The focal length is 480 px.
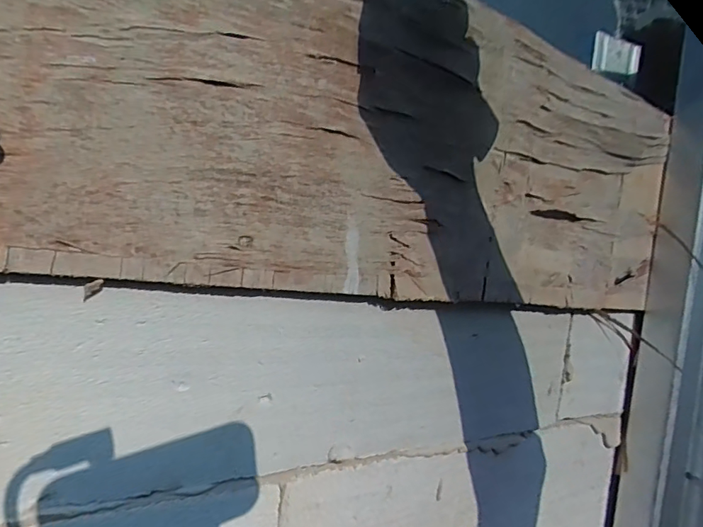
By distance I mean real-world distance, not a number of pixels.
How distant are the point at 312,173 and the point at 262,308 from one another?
81 millimetres

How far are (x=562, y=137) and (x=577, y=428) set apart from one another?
0.282 meters

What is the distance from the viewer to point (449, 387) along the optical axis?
365mm

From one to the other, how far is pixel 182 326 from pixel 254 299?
41mm

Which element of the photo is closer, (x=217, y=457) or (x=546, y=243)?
(x=217, y=457)

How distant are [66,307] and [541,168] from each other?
1.086 feet

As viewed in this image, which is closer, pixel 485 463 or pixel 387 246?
pixel 387 246

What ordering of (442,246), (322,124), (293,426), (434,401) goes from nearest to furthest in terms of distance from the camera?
(322,124) → (293,426) → (442,246) → (434,401)

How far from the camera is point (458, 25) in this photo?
31.2 centimetres

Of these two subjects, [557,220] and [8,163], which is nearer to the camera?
[8,163]

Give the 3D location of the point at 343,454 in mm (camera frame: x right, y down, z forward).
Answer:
(-5, 123, 312)

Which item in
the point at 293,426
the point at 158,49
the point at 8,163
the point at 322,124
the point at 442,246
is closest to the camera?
the point at 8,163

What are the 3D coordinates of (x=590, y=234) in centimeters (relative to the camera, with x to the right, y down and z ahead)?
(20.8, -2.5, 42.1)

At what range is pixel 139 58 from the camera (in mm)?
213

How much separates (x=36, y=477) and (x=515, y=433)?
13.80 inches

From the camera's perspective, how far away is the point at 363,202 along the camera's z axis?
287mm

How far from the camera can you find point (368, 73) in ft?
0.901

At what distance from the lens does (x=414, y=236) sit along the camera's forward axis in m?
0.308

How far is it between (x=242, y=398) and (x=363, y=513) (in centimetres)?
13.0

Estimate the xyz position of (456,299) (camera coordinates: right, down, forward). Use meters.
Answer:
(0.073, 0.025, 0.337)

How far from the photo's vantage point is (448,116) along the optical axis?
313 millimetres

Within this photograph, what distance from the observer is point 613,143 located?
420mm

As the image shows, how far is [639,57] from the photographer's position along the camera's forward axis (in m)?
0.590
